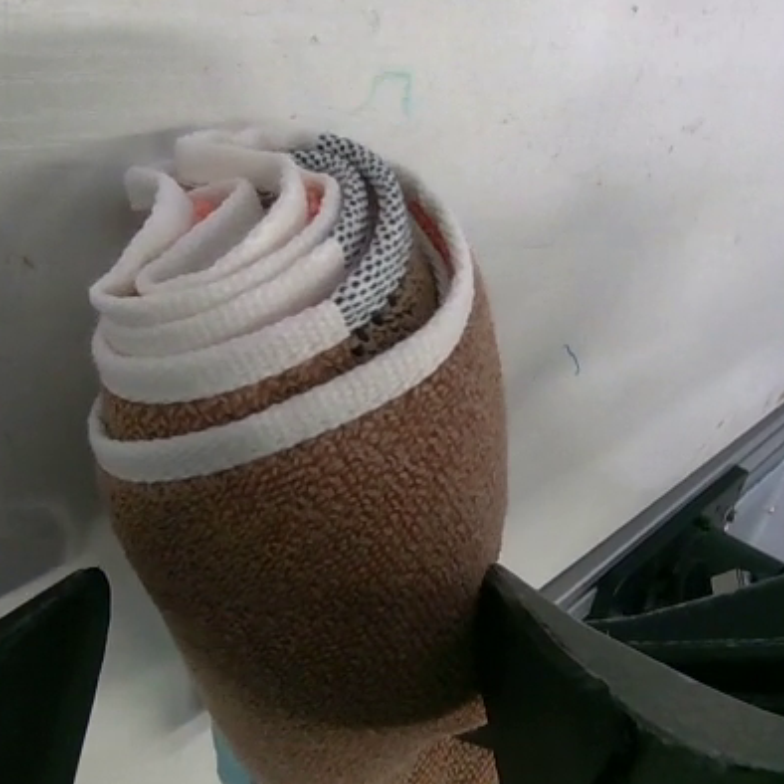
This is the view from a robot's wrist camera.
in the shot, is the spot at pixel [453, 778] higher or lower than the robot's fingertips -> lower
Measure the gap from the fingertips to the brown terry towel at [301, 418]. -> about 5.4cm
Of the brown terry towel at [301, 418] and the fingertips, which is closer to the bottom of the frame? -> the fingertips
